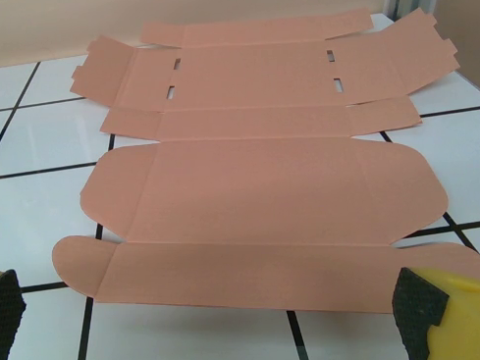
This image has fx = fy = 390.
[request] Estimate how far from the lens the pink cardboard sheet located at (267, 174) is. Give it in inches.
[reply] 10
